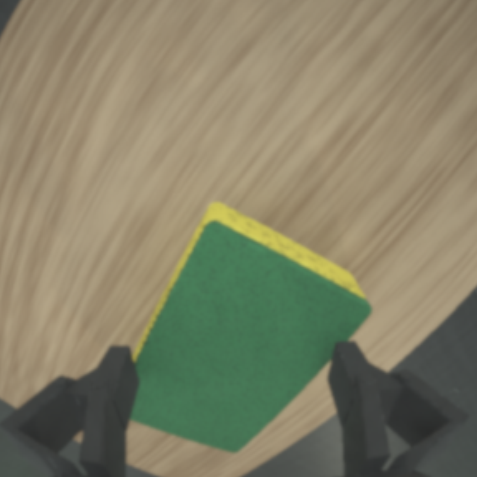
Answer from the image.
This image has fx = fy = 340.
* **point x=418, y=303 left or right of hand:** Right.
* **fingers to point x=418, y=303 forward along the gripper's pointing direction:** 0.031m.
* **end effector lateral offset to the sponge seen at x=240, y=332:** Right 0.003m.
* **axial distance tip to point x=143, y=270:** 0.032m.
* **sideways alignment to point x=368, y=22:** Right 0.052m.
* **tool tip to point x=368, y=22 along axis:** 0.035m.
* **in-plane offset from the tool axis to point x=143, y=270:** Left 0.039m and up 0.026m.
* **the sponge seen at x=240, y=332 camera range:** 0.124m.
